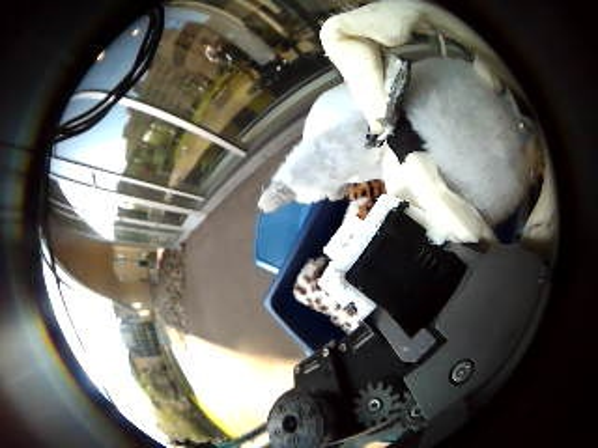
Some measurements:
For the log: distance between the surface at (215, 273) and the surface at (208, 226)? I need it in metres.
The distance is about 0.87 metres.
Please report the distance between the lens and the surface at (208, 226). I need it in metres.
The surface at (208, 226) sits about 2.31 metres away.
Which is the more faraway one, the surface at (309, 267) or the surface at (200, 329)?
Looks like the surface at (200, 329).
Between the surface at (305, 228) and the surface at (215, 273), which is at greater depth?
It would be the surface at (215, 273).
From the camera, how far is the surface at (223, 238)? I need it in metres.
It's roughly 1.94 metres from the lens.
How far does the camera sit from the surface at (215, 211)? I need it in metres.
Roughly 2.22 metres from the viewpoint.
